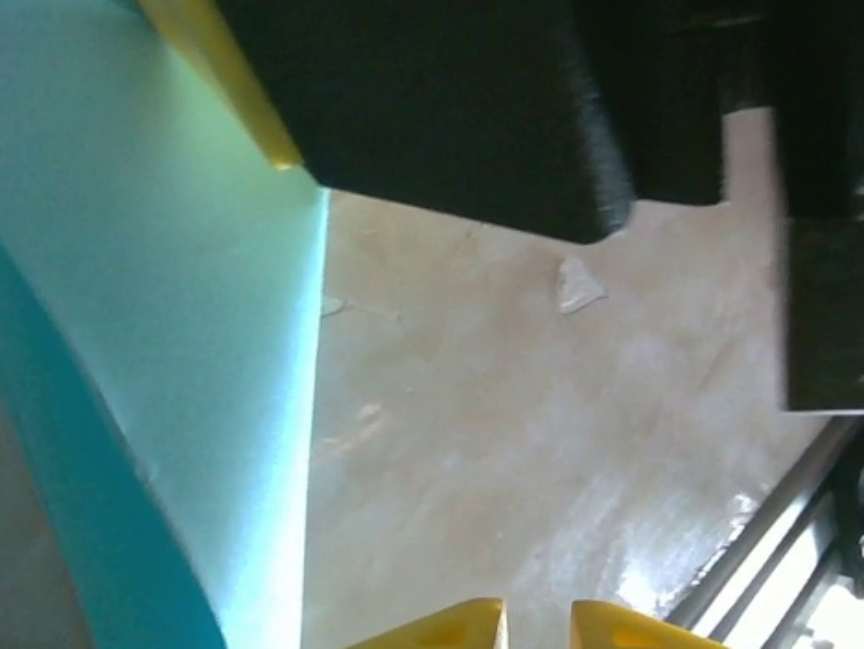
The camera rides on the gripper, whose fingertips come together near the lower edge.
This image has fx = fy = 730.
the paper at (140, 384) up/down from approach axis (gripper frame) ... up: 27 millimetres
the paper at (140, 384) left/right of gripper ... left
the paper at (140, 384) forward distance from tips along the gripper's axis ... 19 millimetres
